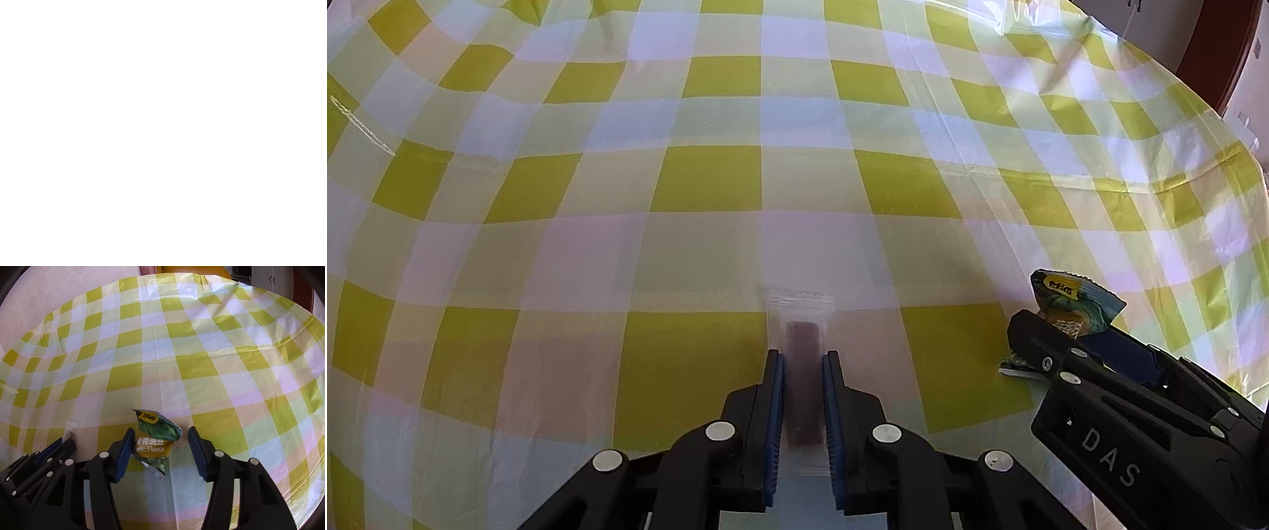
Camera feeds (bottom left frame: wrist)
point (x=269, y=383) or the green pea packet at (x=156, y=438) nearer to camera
The green pea packet at (x=156, y=438) is closer to the camera.
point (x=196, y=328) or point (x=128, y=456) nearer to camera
Point (x=128, y=456) is closer to the camera.
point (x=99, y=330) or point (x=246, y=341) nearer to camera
Point (x=246, y=341) is closer to the camera.
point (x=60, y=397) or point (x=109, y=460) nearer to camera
Point (x=109, y=460) is closer to the camera.
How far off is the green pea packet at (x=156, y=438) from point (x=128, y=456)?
Around 2.7 centimetres, point to point.
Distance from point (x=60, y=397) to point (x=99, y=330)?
Close to 19.8 centimetres.
